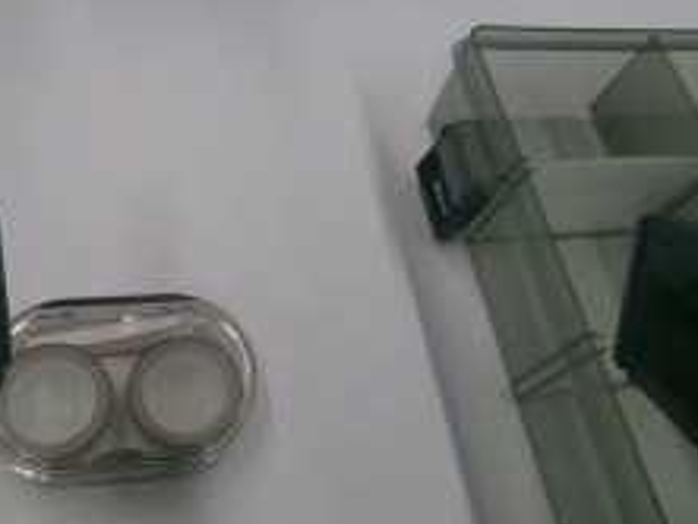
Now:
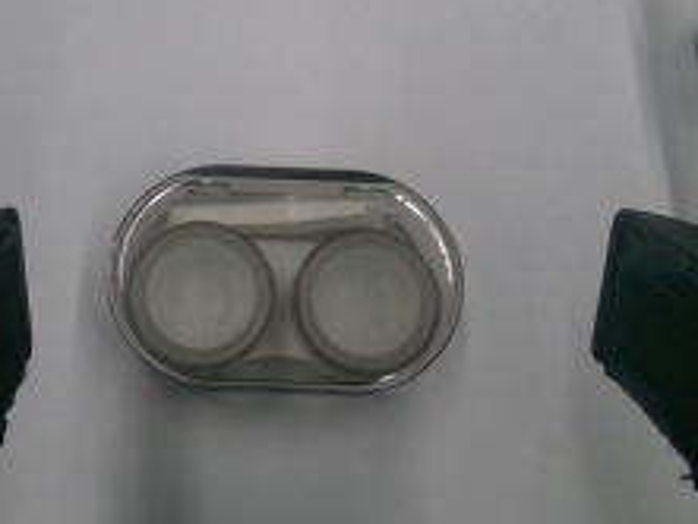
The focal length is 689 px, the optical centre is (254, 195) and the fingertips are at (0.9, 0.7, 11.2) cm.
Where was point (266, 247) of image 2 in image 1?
[104, 360]
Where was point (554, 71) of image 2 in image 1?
[319, 213]
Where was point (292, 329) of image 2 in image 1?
[128, 425]
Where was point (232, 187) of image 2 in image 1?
[75, 316]
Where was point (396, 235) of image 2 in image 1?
[204, 339]
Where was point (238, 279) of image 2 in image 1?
[82, 387]
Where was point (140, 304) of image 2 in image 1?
[2, 415]
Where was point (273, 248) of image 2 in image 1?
[109, 361]
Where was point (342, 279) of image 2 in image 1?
[165, 378]
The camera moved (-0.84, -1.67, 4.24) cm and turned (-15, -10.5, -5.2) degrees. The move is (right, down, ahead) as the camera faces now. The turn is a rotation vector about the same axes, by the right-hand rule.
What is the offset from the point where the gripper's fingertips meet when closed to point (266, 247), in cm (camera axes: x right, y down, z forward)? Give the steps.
Same point in image 1: (104, 360)
Lens distortion: small
Corrected for the turn = (104, 360) rotated by (15, 10.5, 5.2) degrees = (230, 167)
Shift in y = 167 - 247 = -80 px
Pixels from centre = 167 - 195 = -28 px
Depth = (focal length * move down - pixels from centre * move ahead) / shift = (689 * (-1.67) - (-28) * 4.24) / (-80) = (-1150.63 - (-118.72)) / (-80) = -1031.91 / (-80) = 12.9 cm
Right of the camera = (x - centre x) * depth / focal length = (266 - 254) * 12.9 / 689 = 0.2 cm
Down from the camera = (y - centre y) * depth / focal length = (247 - 195) * 12.9 / 689 = 1.0 cm
Offset = (right, down, depth) - fingertips = (0.2, 1.0, 12.9) - (0.9, 0.7, 11.2) = (-0.7, 0.3, 1.7) cm
Between the fingers? maybe
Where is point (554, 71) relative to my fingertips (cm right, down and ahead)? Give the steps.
Same point in image 1: (319, 213)
Lens distortion: small
Corrected for the turn = (319, 213) rotated by (15, 10.5, 5.2) degrees = (461, 39)
Shift in x = 461 - 554 = -93 px
Pixels from centre = 461 - 254 = 207 px
Depth = (focal length * move right - pixels from centre * move ahead) / shift = (689 * (-0.84) - 207 * 4.24) / (-93) = (-578.76 - 877.68) / (-93) = -1456.44 / (-93) = 15.7 cm
Right of the camera = (x - centre x) * depth / focal length = (554 - 254) * 15.7 / 689 = 6.8 cm
Down from the camera = (y - centre y) * depth / focal length = (71 - 195) * 15.7 / 689 = -2.8 cm
Offset = (right, down, depth) - fingertips = (6.8, -2.8, 15.7) - (0.9, 0.7, 11.2) = (5.9, -3.5, 4.5) cm
Between the fingers? no
